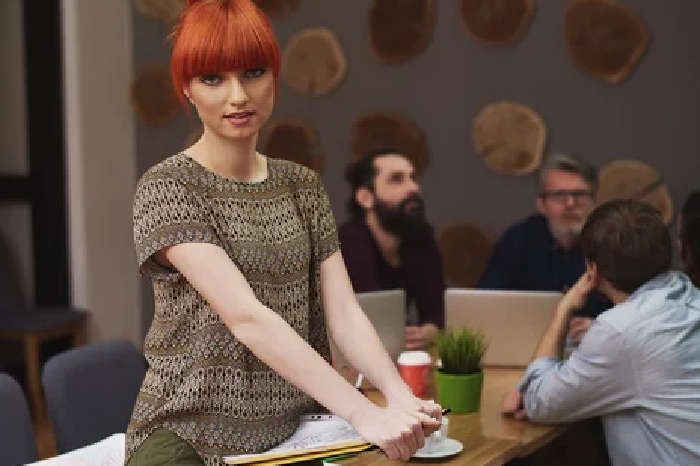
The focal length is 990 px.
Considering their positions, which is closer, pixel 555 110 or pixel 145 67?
pixel 555 110

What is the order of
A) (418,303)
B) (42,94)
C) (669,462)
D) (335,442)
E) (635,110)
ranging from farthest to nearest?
(42,94) > (635,110) > (418,303) > (669,462) > (335,442)

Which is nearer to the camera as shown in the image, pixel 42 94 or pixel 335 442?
pixel 335 442

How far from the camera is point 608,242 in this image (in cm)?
221

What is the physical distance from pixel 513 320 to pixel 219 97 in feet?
4.86

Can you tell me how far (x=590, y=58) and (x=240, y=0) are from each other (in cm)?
300

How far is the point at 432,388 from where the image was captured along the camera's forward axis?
2.50m

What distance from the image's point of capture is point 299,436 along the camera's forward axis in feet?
4.68

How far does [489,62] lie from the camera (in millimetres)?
4377

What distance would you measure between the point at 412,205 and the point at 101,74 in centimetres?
229

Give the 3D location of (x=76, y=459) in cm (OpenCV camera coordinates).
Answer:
(-53, 44, 191)

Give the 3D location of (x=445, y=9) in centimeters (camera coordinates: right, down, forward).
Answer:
(43, -100, 443)

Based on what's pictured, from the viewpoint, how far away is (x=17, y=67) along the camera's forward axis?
16.8 ft

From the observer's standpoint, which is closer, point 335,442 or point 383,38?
point 335,442

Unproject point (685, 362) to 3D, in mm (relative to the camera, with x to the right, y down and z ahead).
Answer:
(717, 277, 2098)

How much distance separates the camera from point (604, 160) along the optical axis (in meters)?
4.14

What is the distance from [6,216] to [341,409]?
14.3ft

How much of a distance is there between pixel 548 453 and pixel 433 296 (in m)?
0.77

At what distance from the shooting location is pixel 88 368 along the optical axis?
2366 millimetres

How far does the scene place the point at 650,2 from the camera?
402cm

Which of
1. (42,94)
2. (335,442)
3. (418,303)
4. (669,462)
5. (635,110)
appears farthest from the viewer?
(42,94)

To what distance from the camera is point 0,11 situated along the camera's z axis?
5135 millimetres

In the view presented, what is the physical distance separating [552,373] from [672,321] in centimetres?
28
